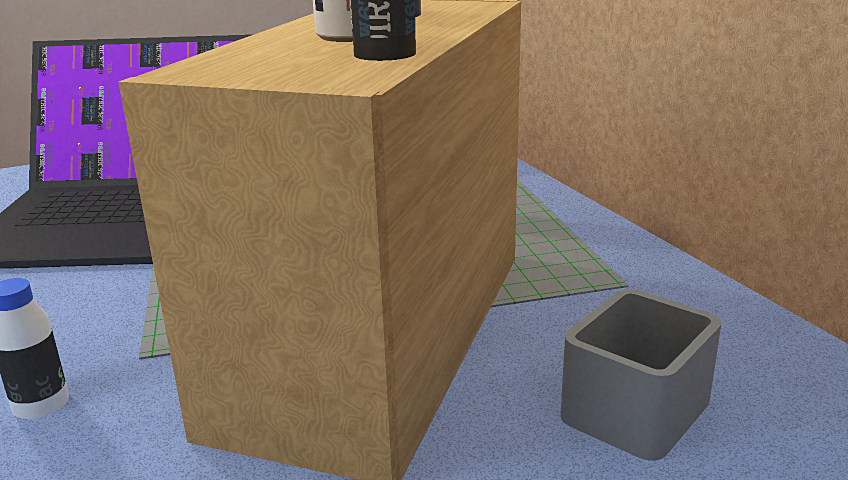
In terms of depth, which comes first from the camera: the point at (x=42, y=126) or the bottle at (x=28, y=354)? bottle at (x=28, y=354)
Is the point at (x=331, y=101) nearer the camera than the point at (x=401, y=456) is? Yes
Does the camera see the bin at (x=633, y=390) at a greater distance than the point at (x=500, y=97)? No
What's the z-distance of the point at (x=691, y=318) from the camera (inches)? No need to be exact. Number only. 24
Estimate depth: the point at (x=432, y=175). [inches] No need to be exact. Number only. 21
